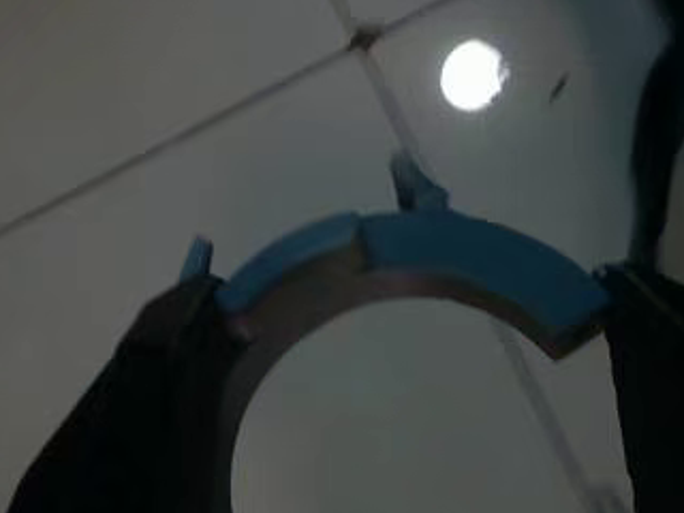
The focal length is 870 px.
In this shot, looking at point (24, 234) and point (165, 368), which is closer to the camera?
point (165, 368)

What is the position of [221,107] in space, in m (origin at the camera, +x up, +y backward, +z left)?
(0.102, -0.596, 0.083)

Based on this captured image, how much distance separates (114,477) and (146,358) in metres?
0.01

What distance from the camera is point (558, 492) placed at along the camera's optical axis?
662 mm

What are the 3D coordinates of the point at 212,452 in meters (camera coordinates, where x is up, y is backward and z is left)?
(-0.021, -0.099, 0.014)

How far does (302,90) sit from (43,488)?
0.52 meters

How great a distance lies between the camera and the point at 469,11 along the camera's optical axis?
547 mm

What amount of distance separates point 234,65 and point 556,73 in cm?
21.4

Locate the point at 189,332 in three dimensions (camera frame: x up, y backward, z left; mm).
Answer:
(-8, -94, 16)

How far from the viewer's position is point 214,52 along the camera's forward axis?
0.58 meters

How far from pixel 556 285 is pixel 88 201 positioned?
0.58 m

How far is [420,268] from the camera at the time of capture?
103mm

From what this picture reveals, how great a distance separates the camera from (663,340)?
3.62 inches

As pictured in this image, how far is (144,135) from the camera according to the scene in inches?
24.11

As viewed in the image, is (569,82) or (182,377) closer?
(182,377)

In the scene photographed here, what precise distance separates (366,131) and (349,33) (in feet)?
0.22

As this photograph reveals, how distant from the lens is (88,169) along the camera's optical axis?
0.63 m

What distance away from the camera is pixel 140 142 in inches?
24.20

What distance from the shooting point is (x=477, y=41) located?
1.809 feet

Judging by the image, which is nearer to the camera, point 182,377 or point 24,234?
point 182,377
